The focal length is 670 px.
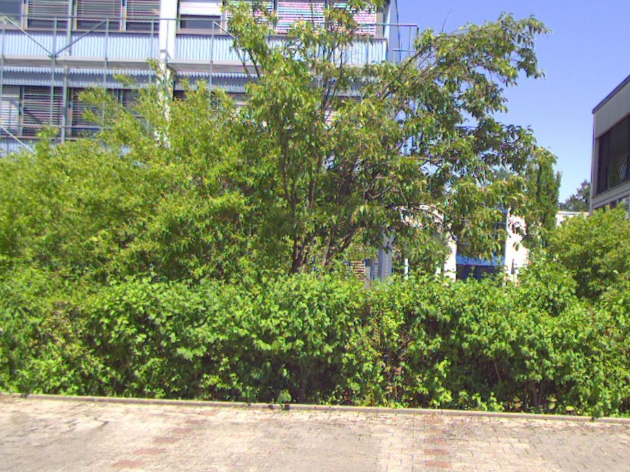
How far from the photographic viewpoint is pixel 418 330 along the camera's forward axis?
25.0 feet

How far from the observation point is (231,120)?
9.28 meters

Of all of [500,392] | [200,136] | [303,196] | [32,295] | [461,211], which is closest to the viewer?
[500,392]

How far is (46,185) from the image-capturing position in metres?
9.92

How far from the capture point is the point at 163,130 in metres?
9.21

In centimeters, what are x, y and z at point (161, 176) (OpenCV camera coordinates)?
(-199, -74, 911)

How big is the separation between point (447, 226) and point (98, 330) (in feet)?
16.6

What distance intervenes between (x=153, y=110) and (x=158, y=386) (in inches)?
145

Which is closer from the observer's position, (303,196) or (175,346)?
(175,346)

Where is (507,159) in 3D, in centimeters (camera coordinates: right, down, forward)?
(323, -125, 1116)

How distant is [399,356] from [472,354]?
0.86m

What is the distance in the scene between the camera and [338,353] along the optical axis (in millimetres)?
7648

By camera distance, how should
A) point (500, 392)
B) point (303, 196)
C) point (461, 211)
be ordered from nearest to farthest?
1. point (500, 392)
2. point (461, 211)
3. point (303, 196)

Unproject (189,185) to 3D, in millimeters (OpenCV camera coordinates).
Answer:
(-1635, -634, 9074)

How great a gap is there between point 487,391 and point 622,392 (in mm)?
1567

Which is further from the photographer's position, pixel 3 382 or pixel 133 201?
pixel 133 201

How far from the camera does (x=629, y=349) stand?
7319mm

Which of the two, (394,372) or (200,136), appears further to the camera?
(200,136)

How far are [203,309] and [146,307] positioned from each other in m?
0.73

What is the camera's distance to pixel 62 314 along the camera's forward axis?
27.4 ft

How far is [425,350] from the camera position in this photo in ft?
25.2

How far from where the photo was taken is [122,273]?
8.66 metres

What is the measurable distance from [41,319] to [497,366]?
5.33 metres
